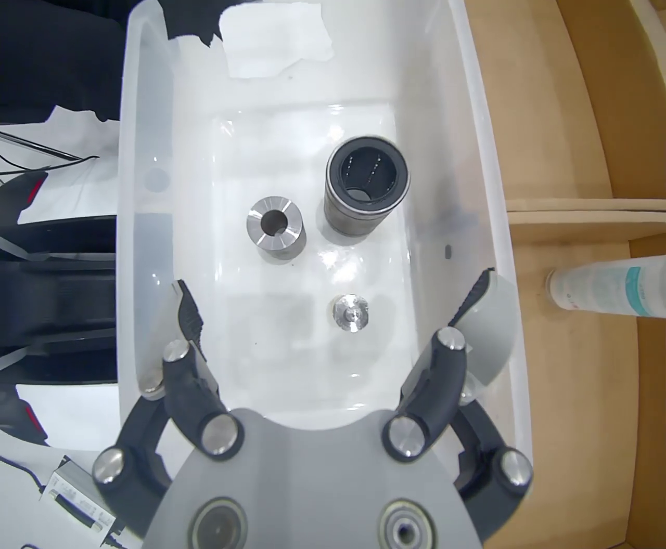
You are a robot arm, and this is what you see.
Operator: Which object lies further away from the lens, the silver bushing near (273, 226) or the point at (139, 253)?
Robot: silver bushing near (273, 226)
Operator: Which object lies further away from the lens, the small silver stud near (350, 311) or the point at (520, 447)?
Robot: small silver stud near (350, 311)
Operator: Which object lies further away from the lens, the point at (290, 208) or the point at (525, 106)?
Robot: point at (525, 106)
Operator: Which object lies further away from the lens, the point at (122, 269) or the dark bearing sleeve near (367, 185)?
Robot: dark bearing sleeve near (367, 185)
